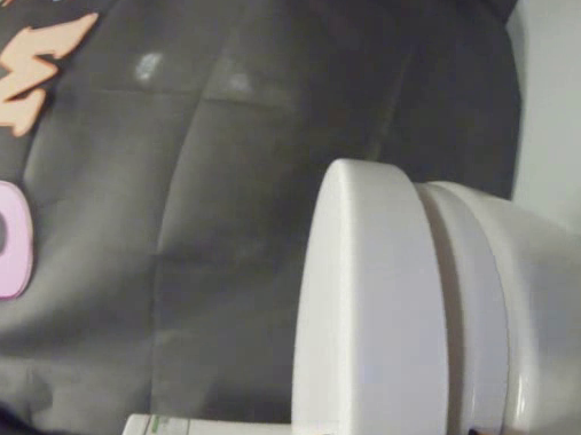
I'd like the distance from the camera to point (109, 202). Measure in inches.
approximately 25.3 inches
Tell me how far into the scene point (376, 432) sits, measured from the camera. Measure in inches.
approximately 3.9 inches
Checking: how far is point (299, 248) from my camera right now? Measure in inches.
approximately 26.3 inches
